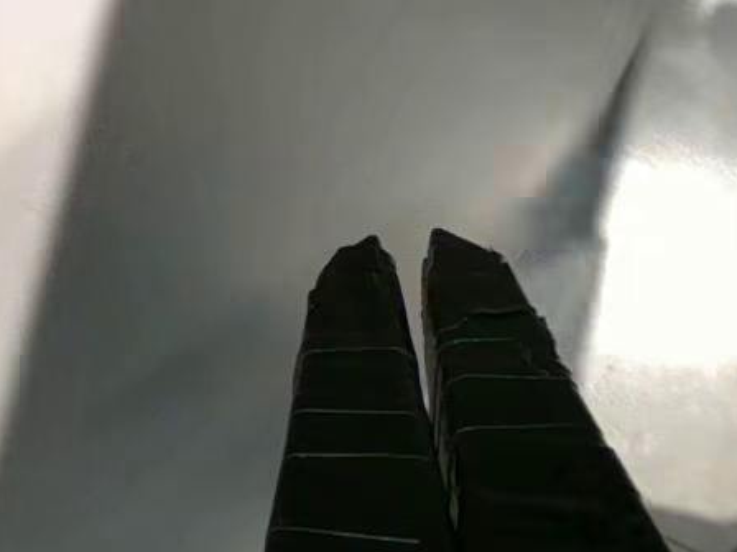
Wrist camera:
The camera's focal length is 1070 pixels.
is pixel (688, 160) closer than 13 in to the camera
nope

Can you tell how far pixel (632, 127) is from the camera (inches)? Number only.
32.3

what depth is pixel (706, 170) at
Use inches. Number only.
32.0

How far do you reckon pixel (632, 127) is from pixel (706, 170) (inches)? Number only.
2.5

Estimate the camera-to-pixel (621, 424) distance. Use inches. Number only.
34.9

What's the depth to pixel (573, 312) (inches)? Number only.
34.4

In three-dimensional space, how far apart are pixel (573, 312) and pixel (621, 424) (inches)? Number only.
4.1

